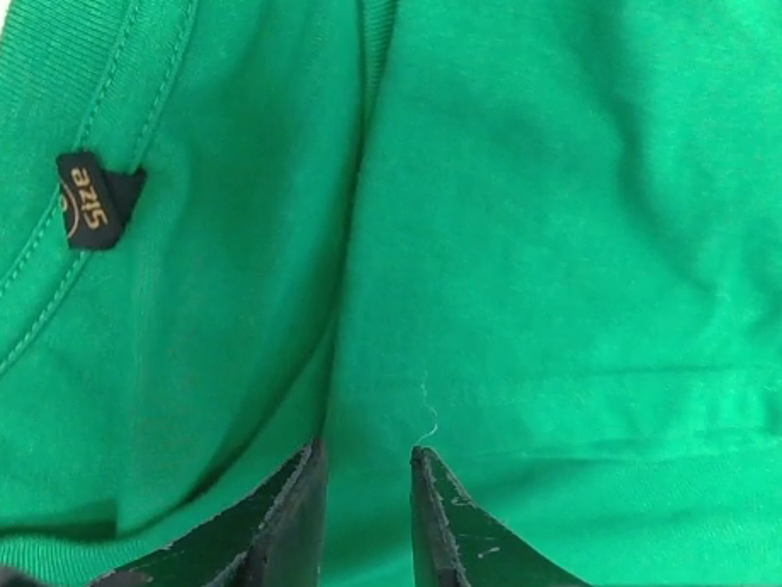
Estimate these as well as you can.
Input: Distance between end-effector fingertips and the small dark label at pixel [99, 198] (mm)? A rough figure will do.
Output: 75 mm
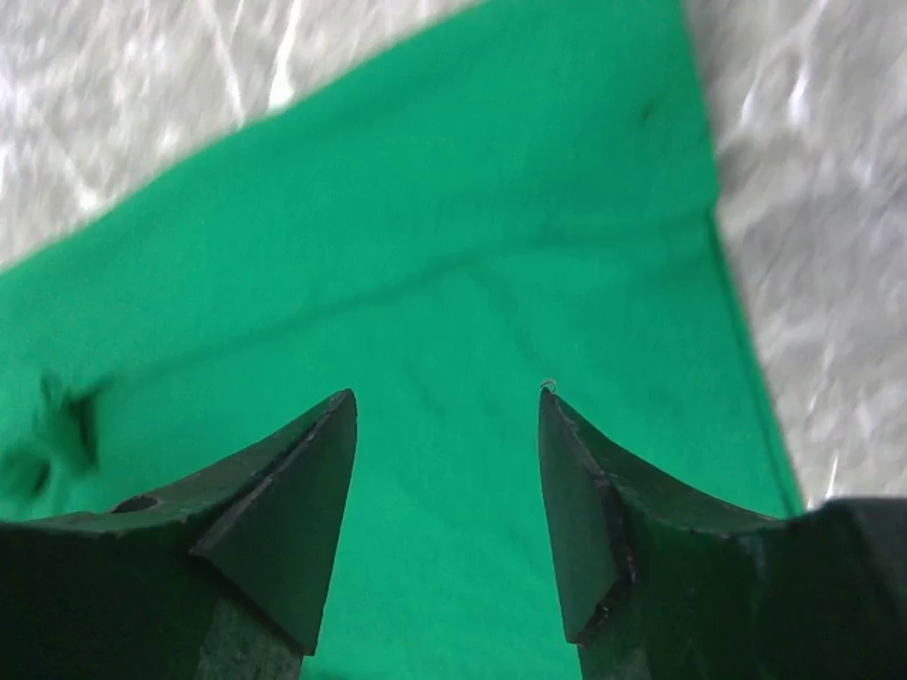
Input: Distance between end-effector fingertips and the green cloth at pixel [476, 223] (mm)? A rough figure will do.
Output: 114 mm
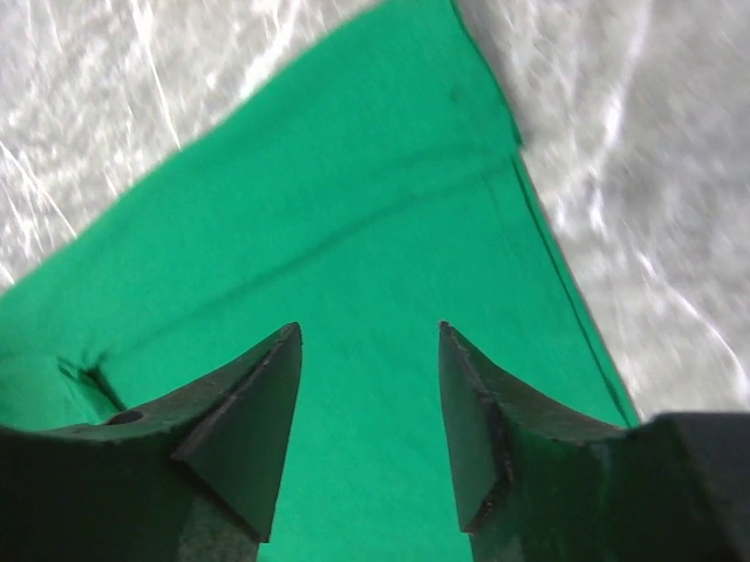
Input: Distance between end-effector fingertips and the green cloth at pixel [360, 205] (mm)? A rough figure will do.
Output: 126 mm
